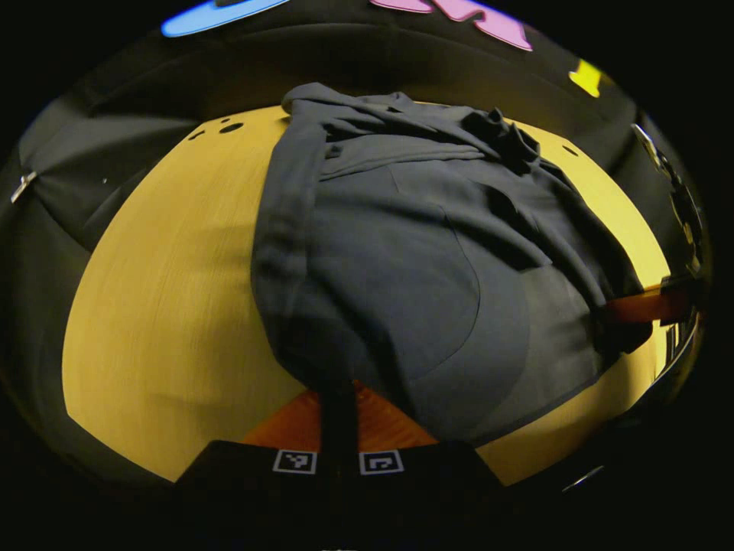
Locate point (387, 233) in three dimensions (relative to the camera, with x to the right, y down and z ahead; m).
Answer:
(0.017, -0.039, 0.197)

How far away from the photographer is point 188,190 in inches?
9.76

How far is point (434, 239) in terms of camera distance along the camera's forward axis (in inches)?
7.80

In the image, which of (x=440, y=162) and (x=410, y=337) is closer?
(x=410, y=337)

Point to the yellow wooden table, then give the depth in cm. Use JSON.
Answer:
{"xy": [173, 307], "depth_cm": 16.0}

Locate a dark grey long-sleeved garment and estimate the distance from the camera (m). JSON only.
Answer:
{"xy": [388, 261], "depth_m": 0.181}

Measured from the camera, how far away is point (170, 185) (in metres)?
0.259

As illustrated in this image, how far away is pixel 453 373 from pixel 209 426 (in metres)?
0.173

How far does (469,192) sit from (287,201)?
177 mm

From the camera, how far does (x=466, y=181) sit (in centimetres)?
22.9

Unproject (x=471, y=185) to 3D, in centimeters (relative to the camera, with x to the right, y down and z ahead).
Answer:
(11.2, -10.7, 22.6)

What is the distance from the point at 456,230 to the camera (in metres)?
0.203

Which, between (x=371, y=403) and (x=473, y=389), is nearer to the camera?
(x=371, y=403)

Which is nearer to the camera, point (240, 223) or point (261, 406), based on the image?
point (261, 406)

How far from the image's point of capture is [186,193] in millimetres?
245

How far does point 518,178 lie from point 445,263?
0.207 metres

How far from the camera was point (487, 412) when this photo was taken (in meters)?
0.127

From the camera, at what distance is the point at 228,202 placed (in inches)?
9.03

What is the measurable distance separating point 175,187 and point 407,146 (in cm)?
33.2
